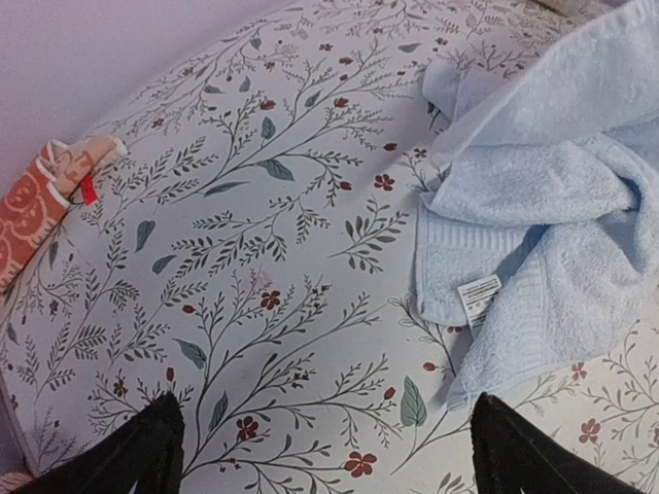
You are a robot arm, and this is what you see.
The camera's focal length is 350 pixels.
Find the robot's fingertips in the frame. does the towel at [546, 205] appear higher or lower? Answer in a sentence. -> In the frame, the towel at [546, 205] appears higher than the robot's fingertips.
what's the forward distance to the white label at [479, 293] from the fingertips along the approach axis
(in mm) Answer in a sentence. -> Looking down the gripper's axis, the fingertips are behind the white label at [479, 293] by 116 millimeters.
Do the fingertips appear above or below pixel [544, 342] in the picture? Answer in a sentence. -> The fingertips appear below pixel [544, 342] in the picture.
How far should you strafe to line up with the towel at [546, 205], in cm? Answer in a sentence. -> In the left-right direction, the towel at [546, 205] is displaced from the claw by 15.2 centimeters right.
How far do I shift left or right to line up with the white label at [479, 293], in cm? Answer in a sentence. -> The off-center distance of the white label at [479, 293] from the gripper centerline is 9.9 centimeters right.
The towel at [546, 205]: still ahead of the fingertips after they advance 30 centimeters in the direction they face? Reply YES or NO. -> NO.
